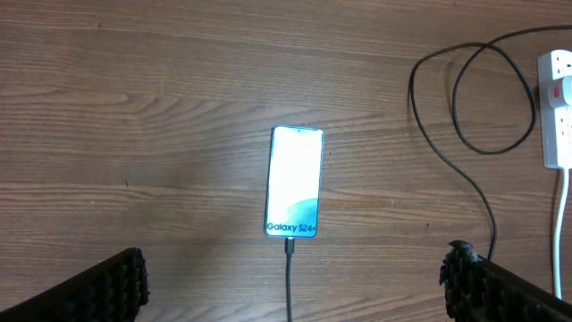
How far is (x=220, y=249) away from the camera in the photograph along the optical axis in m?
0.400

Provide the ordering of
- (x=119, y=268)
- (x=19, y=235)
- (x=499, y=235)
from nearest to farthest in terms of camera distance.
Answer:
(x=119, y=268) → (x=19, y=235) → (x=499, y=235)

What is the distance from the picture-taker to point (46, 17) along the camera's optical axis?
1.232 feet

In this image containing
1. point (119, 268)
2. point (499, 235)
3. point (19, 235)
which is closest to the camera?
point (119, 268)

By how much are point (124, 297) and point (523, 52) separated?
0.690 meters

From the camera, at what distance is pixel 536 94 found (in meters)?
0.522

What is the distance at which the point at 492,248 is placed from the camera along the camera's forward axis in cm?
48.1

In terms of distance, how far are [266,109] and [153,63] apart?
0.550ft

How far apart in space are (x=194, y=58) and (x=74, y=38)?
0.505 feet

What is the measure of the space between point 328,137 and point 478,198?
0.923 feet

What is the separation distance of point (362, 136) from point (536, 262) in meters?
0.386

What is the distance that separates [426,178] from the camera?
468 mm

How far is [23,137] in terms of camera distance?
0.362 m

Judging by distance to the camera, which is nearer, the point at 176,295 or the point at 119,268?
the point at 119,268

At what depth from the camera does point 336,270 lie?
0.430 metres

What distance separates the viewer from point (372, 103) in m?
0.457

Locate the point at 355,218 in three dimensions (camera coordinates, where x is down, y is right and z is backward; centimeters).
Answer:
(8.6, 10.4, -44.0)

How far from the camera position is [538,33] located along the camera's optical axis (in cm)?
53.1

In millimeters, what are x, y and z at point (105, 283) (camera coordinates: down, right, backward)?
(33, -49, -77)

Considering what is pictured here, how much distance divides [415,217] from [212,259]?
31.5 cm

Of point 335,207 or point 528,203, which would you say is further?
point 528,203

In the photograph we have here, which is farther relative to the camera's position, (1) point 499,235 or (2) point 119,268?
(1) point 499,235

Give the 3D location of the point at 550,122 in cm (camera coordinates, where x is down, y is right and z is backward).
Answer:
(-7.0, 46.3, -50.5)
